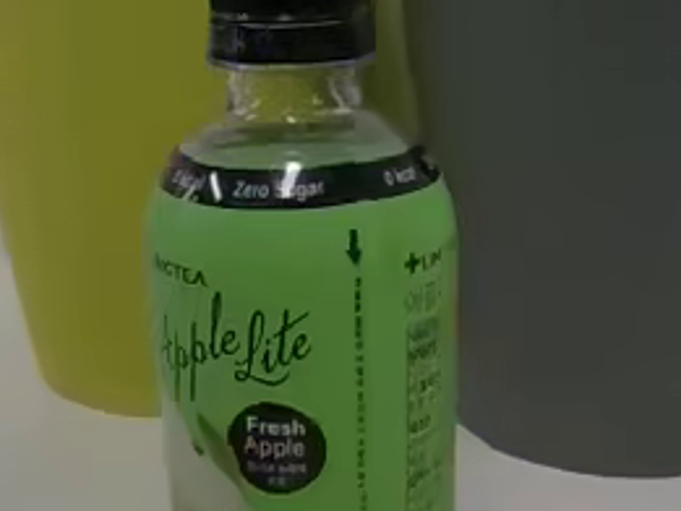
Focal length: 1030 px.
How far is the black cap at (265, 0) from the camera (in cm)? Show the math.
True size ≈ 2.8 cm
Edges: (210, 0), (366, 0)
Apparent size = 366 - 210 = 156 px
Depth = focal length × true size / apparent size = 1030 × 2.8 / 156 = 18.5 cm
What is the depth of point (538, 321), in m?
0.39
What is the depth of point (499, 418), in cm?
42.0
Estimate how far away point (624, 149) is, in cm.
34.2
